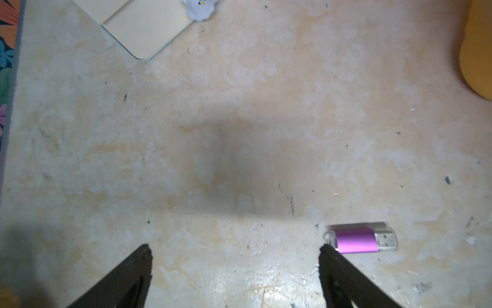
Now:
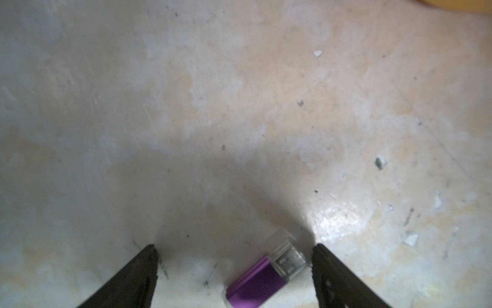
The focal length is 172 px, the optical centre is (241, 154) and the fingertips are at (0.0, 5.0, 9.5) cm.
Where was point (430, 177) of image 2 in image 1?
[486, 198]
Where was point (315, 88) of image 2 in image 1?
[408, 127]
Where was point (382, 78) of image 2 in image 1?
[453, 130]
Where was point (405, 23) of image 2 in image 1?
[469, 105]
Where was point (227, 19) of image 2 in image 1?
[362, 83]
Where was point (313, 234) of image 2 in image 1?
[396, 214]
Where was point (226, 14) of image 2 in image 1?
[362, 81]
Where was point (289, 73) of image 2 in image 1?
[393, 115]
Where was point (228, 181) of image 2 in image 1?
[345, 165]
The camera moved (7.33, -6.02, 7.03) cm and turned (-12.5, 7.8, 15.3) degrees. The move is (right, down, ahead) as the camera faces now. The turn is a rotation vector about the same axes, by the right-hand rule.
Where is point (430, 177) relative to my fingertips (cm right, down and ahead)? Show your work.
Same point in image 1: (486, 198)
Lens distortion: small
Without the rotation = (486, 198) rotated by (12.5, -7.8, -15.3) degrees = (426, 103)
Shift in y = 103 − 177 = -74 px
Pixels from centre = 103 − 154 = -51 px
Depth = (focal length × move down − pixels from centre × move ahead) ÷ shift = (172 × (-6.02) − (-51) × 7.03) ÷ (-74) = (-1035.44 − (-358.53)) ÷ (-74) = -676.91 ÷ (-74) = 9.1 cm
Right of the camera = (x − centre x) × depth ÷ focal length = (430 − 241) × 9.1 ÷ 172 = 10.0 cm
Down from the camera = (y − centre y) × depth ÷ focal length = (177 − 154) × 9.1 ÷ 172 = 1.2 cm
Offset = (right, down, depth) − fingertips = (10.0, 1.2, 9.1) − (0.0, 5.0, 9.5) = (10.0, -3.8, -0.4) cm
Between the fingers? no
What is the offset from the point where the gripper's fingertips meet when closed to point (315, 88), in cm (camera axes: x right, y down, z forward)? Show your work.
Same point in image 1: (408, 127)
Lens distortion: small
Without the rotation = (408, 127) rotated by (12.5, -7.8, -15.3) degrees = (362, 52)
Shift in x = 362 − 315 = 47 px
Pixels from centre = 362 − 241 = 121 px
Depth = (focal length × move right − pixels from centre × move ahead) ÷ shift = (172 × 7.33 − 121 × 7.03) ÷ 47 = (1260.76 − 850.63) ÷ 47 = 410.13 ÷ 47 = 8.7 cm
Right of the camera ≈ 3.8 cm
Down from the camera ≈ -3.1 cm
Offset = (right, down, depth) − fingertips = (3.8, -3.1, 8.7) − (0.0, 5.0, 9.5) = (3.8, -8.1, -0.8) cm
Between the fingers? no
